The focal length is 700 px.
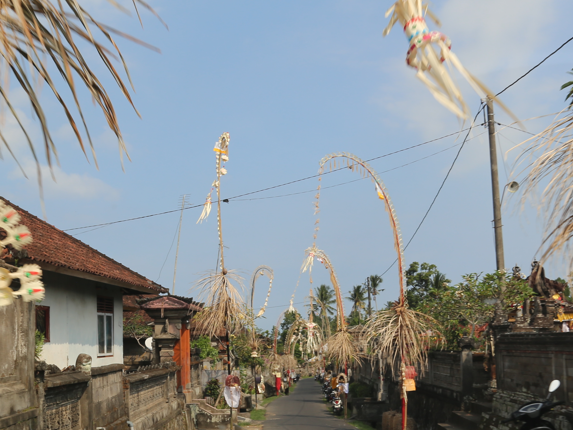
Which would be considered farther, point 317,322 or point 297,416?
point 317,322

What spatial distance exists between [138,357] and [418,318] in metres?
8.47

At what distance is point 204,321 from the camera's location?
75.8ft

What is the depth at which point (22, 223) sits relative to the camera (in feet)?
8.33

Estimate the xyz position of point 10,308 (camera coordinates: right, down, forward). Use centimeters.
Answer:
(-302, 104, 787)

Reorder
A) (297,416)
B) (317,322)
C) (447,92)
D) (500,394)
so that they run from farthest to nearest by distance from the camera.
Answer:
(317,322), (297,416), (500,394), (447,92)

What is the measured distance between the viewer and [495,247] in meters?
18.8

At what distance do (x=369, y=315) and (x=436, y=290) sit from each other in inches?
232

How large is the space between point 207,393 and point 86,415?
55.8 ft

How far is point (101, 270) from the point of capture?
617 inches

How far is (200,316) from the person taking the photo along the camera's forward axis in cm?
2378

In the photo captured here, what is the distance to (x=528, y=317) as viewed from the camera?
16.7 m

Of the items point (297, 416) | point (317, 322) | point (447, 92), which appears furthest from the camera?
point (317, 322)

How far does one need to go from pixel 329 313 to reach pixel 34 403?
202ft

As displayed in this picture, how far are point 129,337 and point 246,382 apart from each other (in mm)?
14467

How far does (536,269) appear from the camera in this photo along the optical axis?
542 cm

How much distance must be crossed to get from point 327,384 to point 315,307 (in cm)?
1374

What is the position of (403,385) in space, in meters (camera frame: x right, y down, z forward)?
(2.92, 4.26, 17.06)

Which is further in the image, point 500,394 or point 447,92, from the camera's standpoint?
point 500,394

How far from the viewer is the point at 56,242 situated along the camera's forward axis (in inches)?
588

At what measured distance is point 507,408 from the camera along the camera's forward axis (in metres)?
11.9

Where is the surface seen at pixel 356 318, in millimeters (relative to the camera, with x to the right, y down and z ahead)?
(4338, 6441, 42625)
